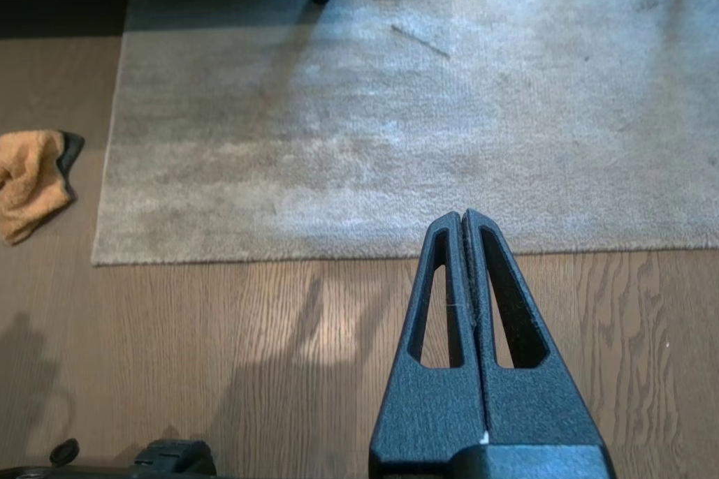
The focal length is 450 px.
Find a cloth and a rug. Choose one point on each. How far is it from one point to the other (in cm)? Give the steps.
Cloth: at (34, 153), depth ≈ 67.5 cm
Rug: at (636, 121), depth ≈ 70.6 cm
Gap across the image ≈ 92.2 cm
Depth gap = 70.6 - 67.5 = 3.1 cm
Straight-line distance = √(gap across the image² + depth gap²) = √(92.2² + 3.1²) = 92.3 cm
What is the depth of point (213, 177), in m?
0.705
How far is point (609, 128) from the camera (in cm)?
70.5
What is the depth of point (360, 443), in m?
0.625
